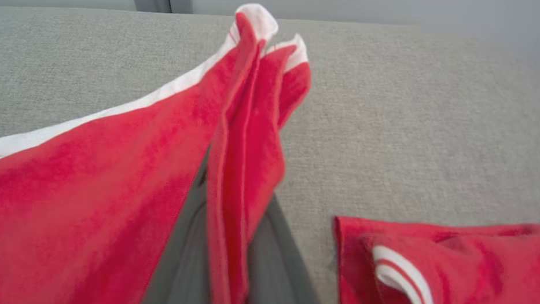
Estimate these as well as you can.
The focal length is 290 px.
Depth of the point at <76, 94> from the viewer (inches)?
7.3 inches
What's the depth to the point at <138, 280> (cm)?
12.8 centimetres
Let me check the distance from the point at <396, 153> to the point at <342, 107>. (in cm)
4.9 centimetres
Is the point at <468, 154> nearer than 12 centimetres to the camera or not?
No
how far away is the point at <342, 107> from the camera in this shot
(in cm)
21.9 centimetres
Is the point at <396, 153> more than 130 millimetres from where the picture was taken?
Yes
